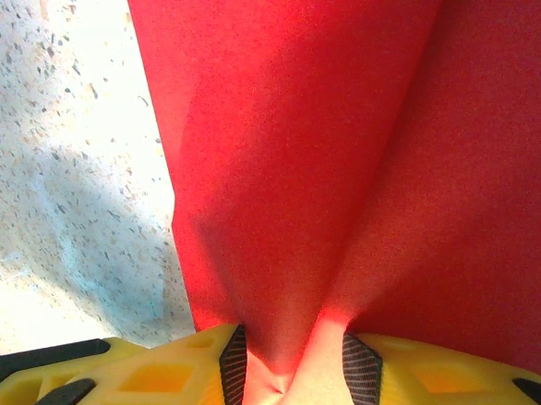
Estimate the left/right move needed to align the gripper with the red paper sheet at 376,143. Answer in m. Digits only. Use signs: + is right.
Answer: 0.013
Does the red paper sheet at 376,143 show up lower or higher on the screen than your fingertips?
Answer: higher
